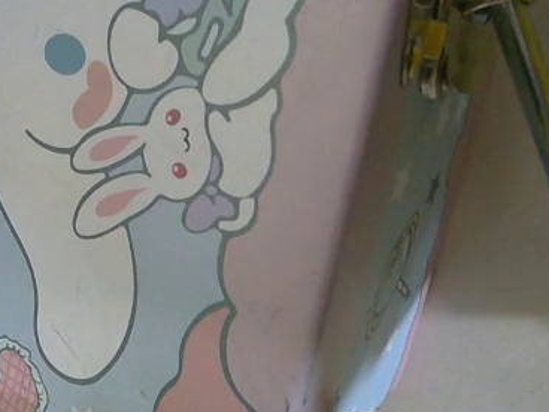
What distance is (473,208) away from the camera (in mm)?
126

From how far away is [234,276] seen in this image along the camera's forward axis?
0.219 feet

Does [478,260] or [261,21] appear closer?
[261,21]

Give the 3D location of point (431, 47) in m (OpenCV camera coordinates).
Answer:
(0.018, -0.018, 0.070)

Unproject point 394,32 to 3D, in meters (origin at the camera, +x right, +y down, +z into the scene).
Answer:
(0.011, -0.017, 0.059)

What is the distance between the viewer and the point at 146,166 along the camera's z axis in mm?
71

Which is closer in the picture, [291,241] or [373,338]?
[291,241]

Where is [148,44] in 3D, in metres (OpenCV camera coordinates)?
(-0.015, -0.019, 0.069)

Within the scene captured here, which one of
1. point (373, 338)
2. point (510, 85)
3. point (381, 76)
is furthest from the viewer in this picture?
point (510, 85)

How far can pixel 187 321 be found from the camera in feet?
0.229

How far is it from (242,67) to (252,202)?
0.014 meters

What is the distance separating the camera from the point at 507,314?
4.94 inches

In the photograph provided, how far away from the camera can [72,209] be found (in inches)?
3.02

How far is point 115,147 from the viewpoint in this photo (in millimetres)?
73

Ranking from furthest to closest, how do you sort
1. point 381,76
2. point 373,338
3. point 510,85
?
point 510,85, point 373,338, point 381,76

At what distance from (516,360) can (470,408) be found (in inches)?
0.59

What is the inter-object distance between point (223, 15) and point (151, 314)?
3.6 centimetres

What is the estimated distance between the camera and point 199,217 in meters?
0.068

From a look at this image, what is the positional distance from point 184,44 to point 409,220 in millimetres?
44

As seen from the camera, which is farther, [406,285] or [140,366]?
[406,285]

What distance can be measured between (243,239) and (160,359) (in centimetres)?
2.0

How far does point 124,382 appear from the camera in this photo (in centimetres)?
7.5
